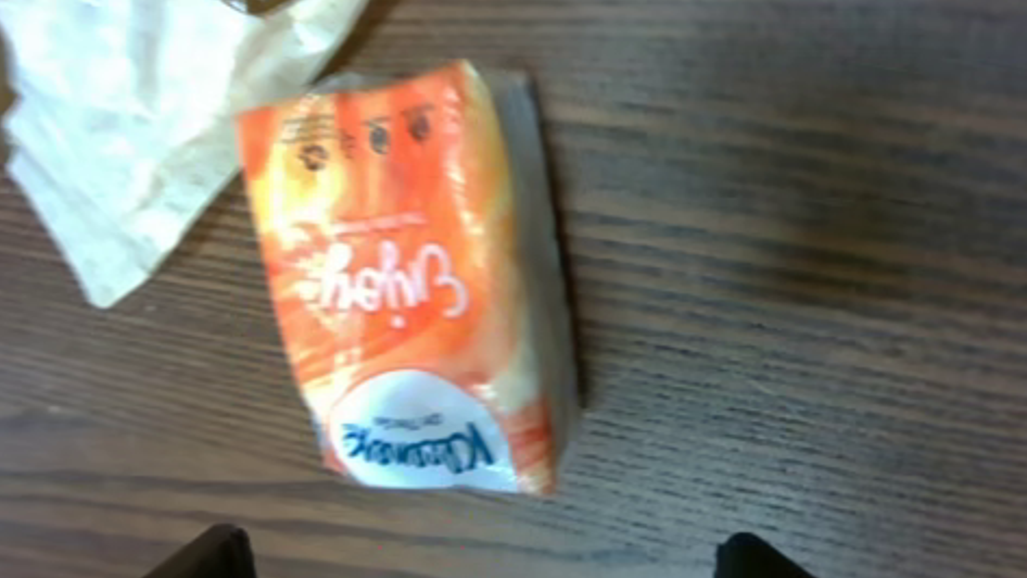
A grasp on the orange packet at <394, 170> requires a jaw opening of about 54 mm.
